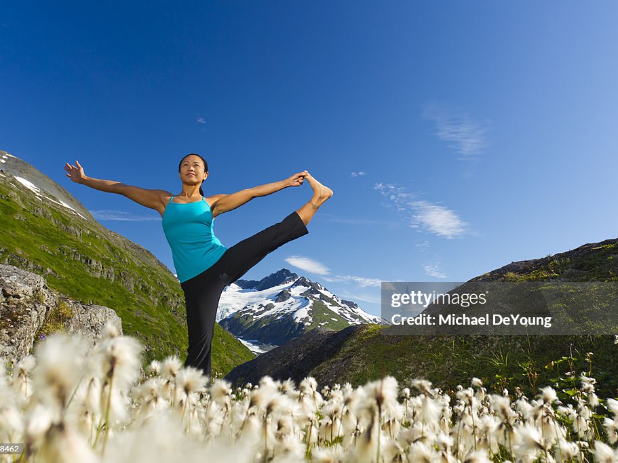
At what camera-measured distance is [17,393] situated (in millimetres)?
2991

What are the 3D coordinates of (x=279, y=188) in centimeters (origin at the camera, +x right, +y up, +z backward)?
(-55, 83, -710)

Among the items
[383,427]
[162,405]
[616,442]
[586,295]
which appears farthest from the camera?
[586,295]

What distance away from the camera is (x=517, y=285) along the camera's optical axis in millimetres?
18519

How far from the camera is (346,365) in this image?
17903mm

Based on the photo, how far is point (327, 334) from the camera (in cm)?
2263

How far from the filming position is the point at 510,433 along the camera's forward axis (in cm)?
329

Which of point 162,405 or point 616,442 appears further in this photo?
point 616,442

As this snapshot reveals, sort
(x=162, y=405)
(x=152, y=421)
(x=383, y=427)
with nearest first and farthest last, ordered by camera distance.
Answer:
1. (x=152, y=421)
2. (x=162, y=405)
3. (x=383, y=427)

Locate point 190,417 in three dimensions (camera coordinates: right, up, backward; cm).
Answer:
(-97, -151, -305)

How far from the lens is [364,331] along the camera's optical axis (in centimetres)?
2103

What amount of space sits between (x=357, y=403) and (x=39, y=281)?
16881mm

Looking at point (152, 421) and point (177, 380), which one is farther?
point (177, 380)

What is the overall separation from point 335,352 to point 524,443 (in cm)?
1726

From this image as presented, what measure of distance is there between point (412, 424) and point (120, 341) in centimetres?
442

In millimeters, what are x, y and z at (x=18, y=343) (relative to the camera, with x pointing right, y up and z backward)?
(-9152, -3526, -11883)

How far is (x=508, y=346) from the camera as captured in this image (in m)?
14.1

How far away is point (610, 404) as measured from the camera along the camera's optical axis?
4392 mm

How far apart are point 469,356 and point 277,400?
14.0m

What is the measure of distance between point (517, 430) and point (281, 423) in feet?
6.97

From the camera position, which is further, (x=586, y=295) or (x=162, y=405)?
(x=586, y=295)

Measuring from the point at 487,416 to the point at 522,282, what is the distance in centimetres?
1719

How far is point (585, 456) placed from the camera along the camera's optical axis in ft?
16.2
